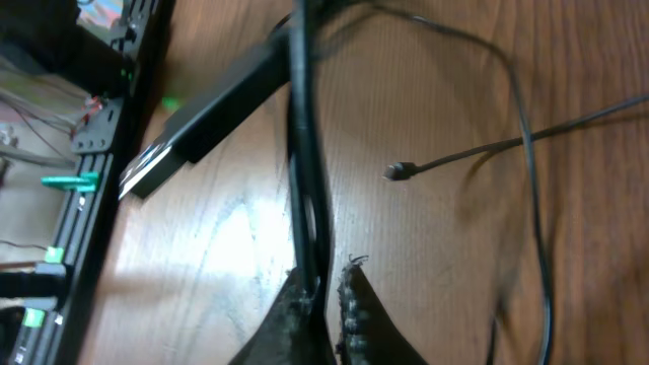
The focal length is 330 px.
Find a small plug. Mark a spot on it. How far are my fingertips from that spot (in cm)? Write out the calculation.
Where the fingertips would meet: pixel (320, 302), depth ≈ 9.5 cm
Small plug: pixel (400, 171), depth ≈ 27.4 cm
Forward = object depth - fingertip depth = 27.4 - 9.5 = 17.9 cm
Right of the fingertips ≈ 6.5 cm
Down from the fingertips ≈ -4.3 cm
Straight-line distance = √(forward² + right² + down²) = √(17.9² + 6.5² + (-4.3)²) = 19.5 cm
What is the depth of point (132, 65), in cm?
40.3
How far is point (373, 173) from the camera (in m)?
0.28
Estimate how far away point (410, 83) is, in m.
0.30
